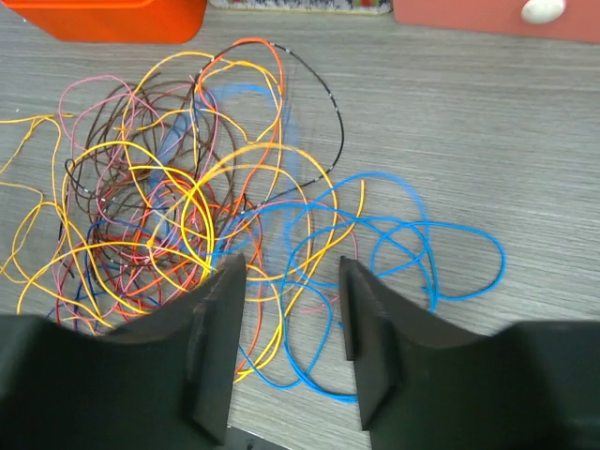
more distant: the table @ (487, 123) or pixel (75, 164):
Pixel (75, 164).
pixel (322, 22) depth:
29cm.
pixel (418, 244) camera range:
25cm.
